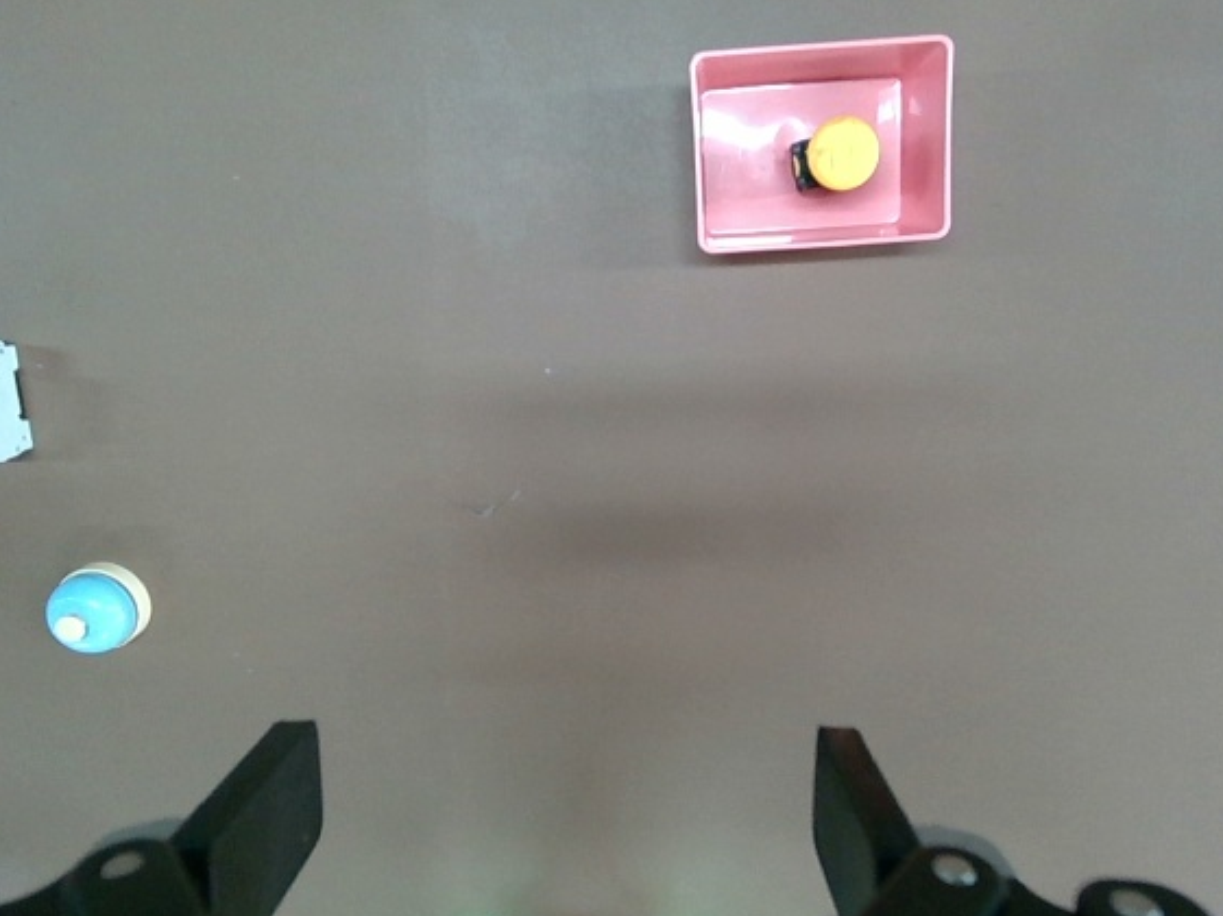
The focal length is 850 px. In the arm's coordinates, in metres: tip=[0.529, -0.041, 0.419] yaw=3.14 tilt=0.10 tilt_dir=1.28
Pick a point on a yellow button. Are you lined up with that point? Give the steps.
Yellow button: pixel (840, 153)
Going straight down, the gripper lands at: (626, 398)
Offset right in the picture ≈ 0.121 m
Offset up in the picture ≈ 0.149 m
Picture right, in the arm's axes = (cos(yaw), sin(yaw)) = (cos(3.14), sin(3.14)) = (-1.000, 0.002)
Picture up, in the arm's axes = (-sin(yaw), cos(yaw)) = (-0.002, -1.000)
Move = offset right * picture right + offset up * picture up = 0.121 * (-1.000, 0.002) + 0.149 * (-0.002, -1.000) = (-0.121, -0.149) m
New position = tip + move = (0.529, -0.041) + (-0.121, -0.149) = (0.408, -0.190) m
Length of the move = sqrt((-0.121)^2 + (-0.149)^2) = 0.192 m
Lined up (within 0.02 m)? 0.192 >= 0.02, so no
